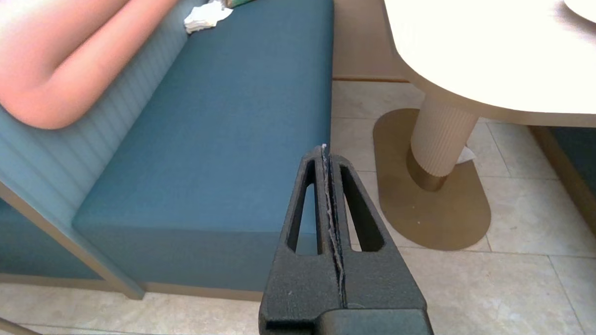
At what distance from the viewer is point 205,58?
0.966m

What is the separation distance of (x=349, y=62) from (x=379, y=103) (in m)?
0.275

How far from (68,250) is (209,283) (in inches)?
12.34

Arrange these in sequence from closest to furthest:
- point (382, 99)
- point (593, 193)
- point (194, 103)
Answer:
point (194, 103) → point (593, 193) → point (382, 99)

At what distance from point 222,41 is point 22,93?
666 millimetres

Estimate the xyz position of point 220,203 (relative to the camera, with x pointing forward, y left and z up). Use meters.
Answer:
(0.596, 0.148, -0.068)

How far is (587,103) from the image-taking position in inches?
14.28

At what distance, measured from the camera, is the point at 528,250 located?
1019 millimetres

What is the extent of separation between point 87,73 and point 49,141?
13.6 centimetres

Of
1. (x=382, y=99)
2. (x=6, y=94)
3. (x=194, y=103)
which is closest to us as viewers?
(x=6, y=94)

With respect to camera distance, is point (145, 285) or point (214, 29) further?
point (214, 29)

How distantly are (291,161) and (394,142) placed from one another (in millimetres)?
783

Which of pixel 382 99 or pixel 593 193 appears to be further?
pixel 382 99

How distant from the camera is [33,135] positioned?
50.8 cm

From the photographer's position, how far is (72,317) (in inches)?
36.23

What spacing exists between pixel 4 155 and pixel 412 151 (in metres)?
1.119

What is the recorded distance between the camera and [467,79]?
399 millimetres

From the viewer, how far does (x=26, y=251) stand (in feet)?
2.146

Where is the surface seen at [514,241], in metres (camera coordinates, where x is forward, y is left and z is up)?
(1.043, -0.711, -0.243)

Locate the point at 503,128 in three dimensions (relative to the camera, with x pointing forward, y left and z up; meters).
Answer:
(1.393, -0.894, 0.172)

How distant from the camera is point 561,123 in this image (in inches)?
14.57

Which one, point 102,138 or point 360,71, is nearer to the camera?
point 102,138

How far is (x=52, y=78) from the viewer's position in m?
0.503
